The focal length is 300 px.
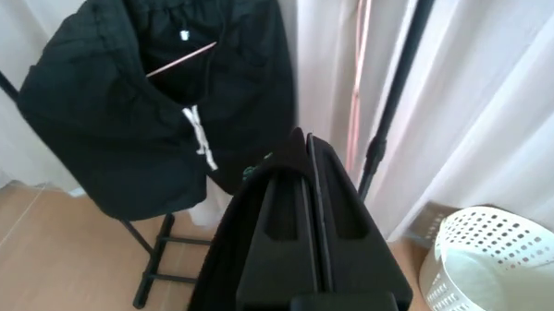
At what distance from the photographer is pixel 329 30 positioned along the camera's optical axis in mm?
651

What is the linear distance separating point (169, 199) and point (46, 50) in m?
0.382

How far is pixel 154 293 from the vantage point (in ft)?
4.074

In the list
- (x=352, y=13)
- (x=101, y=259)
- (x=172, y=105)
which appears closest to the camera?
(x=172, y=105)

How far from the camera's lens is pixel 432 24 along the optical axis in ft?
2.043

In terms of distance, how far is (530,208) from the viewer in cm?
97.9

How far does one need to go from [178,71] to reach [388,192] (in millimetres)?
865

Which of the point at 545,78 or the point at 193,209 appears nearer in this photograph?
the point at 545,78

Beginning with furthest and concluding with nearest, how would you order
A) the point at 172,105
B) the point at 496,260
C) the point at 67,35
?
1. the point at 496,260
2. the point at 172,105
3. the point at 67,35

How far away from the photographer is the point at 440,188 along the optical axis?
99.8cm

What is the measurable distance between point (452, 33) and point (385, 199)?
0.667 m

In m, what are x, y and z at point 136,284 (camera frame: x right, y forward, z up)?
(-0.589, 1.275, -0.543)

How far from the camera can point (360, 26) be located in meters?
0.643

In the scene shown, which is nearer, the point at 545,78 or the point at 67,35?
the point at 67,35

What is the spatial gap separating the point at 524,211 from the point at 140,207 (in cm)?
118.9

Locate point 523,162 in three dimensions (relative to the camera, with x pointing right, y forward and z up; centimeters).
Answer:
(69.2, 83.1, -2.1)

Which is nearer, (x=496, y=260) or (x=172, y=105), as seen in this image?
(x=172, y=105)

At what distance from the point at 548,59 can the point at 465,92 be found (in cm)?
15.7

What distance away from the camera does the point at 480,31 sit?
599 millimetres

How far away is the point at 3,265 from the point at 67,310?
42.6 centimetres

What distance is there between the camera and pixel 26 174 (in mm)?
1509

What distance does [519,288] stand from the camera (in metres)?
1.089

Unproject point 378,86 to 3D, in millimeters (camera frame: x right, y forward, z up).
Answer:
(234, 695, 159)
